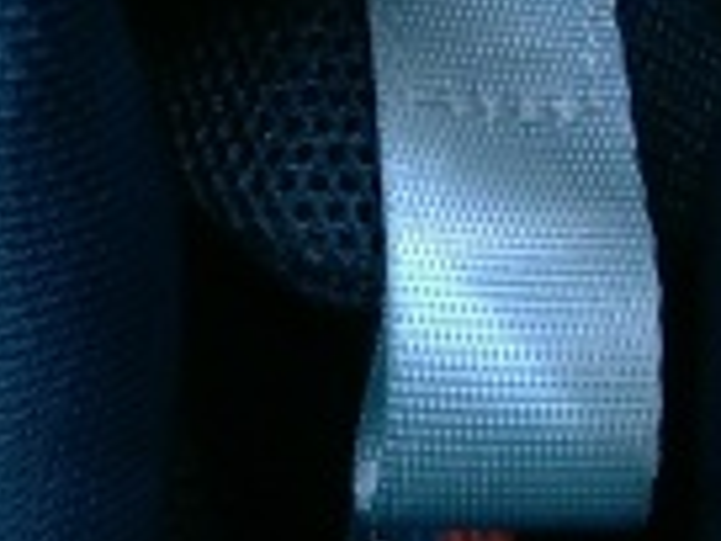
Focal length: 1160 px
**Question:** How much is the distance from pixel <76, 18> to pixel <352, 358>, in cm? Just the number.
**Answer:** 2.9

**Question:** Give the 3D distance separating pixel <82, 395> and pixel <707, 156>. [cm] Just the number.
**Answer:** 4.1

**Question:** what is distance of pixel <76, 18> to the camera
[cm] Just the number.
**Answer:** 5.7

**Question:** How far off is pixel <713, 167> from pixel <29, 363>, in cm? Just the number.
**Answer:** 4.3

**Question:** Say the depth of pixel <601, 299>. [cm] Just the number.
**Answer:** 7.0

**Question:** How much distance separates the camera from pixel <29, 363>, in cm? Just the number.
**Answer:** 6.1

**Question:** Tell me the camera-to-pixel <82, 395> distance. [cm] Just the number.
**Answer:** 6.3

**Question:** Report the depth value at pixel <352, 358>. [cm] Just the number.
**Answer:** 7.4

